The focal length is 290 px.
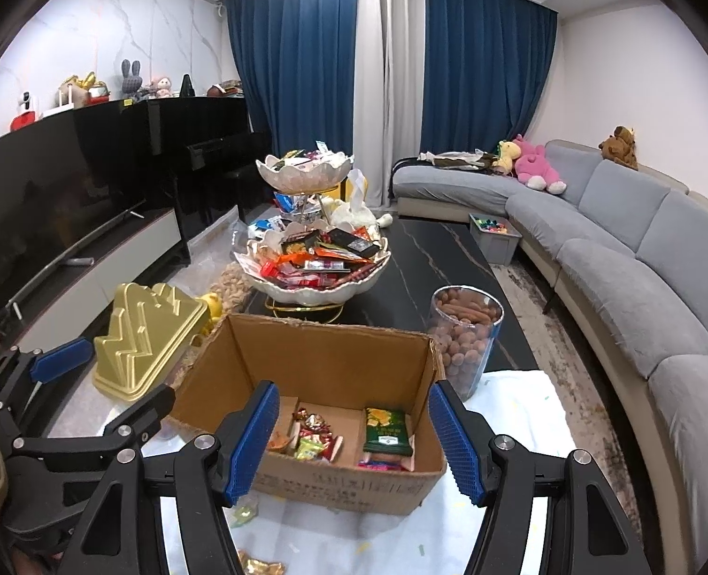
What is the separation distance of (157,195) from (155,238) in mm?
371

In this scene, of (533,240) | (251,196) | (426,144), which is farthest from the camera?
(426,144)

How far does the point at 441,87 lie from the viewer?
1.990 metres

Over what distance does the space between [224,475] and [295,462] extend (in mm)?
133

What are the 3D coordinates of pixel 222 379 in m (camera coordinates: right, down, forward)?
(-0.151, 0.103, 0.296)

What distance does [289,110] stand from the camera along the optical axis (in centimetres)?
216.4

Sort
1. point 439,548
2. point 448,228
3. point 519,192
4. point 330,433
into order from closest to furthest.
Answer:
point 439,548 < point 330,433 < point 448,228 < point 519,192

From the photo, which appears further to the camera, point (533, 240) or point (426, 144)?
point (426, 144)

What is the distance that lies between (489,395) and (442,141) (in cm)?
245.7

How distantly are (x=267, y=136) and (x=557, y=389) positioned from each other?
2.719m

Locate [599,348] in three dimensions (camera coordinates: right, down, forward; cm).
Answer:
(89.0, 20.2, 75.1)

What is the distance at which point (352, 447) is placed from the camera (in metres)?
0.319

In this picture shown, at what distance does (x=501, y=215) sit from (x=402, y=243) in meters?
1.233

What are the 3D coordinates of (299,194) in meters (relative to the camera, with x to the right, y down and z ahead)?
(-0.105, -0.182, 0.538)

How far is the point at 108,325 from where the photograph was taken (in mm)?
999

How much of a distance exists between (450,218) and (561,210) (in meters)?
0.735

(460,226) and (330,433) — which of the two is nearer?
(330,433)

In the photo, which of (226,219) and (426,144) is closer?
(226,219)

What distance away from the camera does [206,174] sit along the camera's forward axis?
1677mm

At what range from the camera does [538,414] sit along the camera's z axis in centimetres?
34.1

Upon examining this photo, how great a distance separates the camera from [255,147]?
6.931 ft

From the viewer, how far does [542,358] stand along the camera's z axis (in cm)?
95.8

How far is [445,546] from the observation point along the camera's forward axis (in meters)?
0.206
